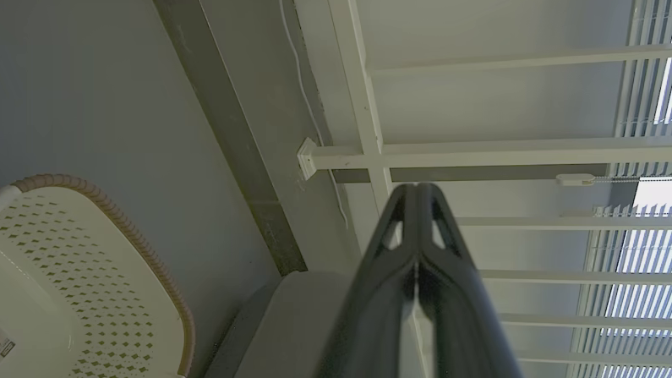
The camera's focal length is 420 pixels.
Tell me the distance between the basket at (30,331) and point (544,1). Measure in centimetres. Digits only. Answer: 97.5
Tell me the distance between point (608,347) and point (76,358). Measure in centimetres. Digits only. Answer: 138.7
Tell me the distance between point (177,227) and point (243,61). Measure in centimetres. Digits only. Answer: 28.9
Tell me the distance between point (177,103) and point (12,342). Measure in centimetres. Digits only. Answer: 37.0
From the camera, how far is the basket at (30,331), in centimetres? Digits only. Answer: 47.7
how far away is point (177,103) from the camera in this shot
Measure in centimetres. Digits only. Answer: 67.8
